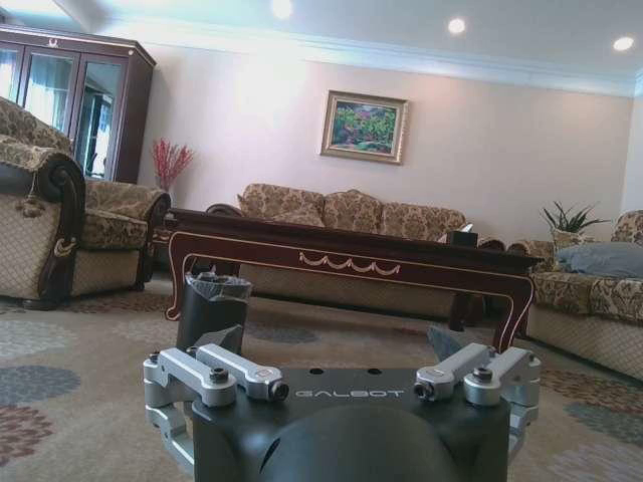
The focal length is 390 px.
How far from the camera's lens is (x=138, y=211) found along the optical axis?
2362 millimetres

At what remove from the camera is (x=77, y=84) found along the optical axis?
354.5cm

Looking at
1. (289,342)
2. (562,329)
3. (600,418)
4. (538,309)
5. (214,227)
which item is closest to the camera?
(600,418)

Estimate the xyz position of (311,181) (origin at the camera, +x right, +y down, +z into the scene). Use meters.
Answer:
(-0.047, -0.621, 3.902)

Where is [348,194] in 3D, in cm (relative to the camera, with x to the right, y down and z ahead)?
(29.2, -46.4, 367.9)

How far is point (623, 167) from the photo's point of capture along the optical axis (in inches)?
150.29

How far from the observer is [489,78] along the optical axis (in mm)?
3872

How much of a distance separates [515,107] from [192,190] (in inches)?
130.32

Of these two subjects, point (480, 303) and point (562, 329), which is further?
point (480, 303)

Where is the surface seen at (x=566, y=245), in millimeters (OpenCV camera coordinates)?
(1579, 10, 2476)

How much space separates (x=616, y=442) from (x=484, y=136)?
3351mm

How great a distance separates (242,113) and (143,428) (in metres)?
3.59

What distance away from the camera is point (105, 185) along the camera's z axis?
2.46 metres

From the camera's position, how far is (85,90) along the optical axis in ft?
11.75

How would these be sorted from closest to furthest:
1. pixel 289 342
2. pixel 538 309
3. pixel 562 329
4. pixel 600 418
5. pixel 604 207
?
1. pixel 600 418
2. pixel 289 342
3. pixel 562 329
4. pixel 538 309
5. pixel 604 207

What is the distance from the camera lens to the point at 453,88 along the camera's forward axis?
3.88 m

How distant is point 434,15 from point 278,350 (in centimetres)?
322.2

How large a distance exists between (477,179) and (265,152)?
210.4 cm

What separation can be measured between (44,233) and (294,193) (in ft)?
7.32

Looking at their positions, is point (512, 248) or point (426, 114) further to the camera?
point (426, 114)

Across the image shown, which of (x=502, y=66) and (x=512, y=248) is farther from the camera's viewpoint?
(x=502, y=66)

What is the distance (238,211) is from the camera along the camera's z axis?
114.80 inches

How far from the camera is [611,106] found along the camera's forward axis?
384.5cm
